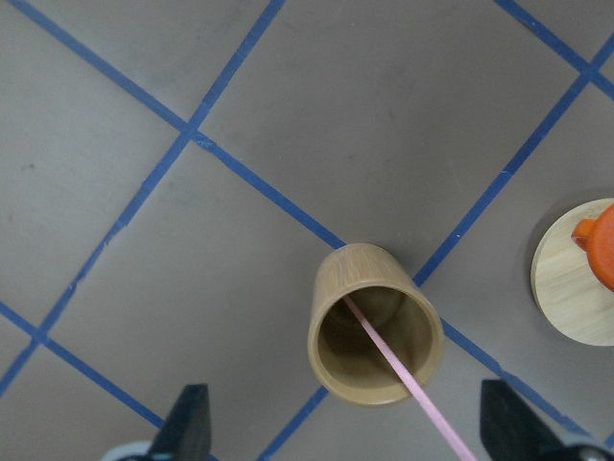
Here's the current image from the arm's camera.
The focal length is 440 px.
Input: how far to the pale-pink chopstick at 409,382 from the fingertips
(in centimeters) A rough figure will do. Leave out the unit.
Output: 12
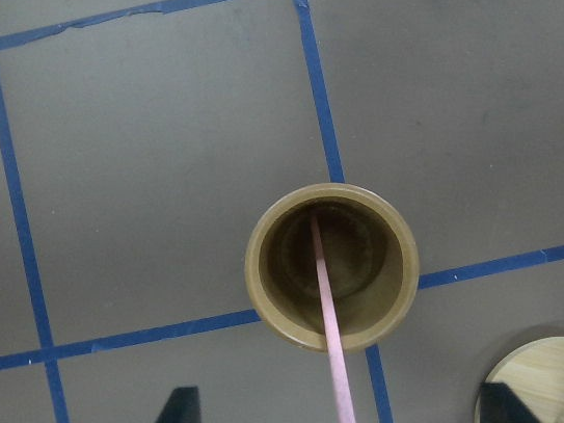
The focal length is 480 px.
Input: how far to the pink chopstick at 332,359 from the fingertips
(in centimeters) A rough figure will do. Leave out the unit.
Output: 5
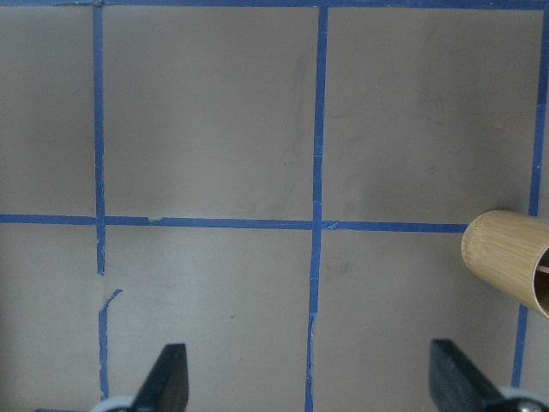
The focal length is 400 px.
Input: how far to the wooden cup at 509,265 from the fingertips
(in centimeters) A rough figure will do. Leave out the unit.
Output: 26
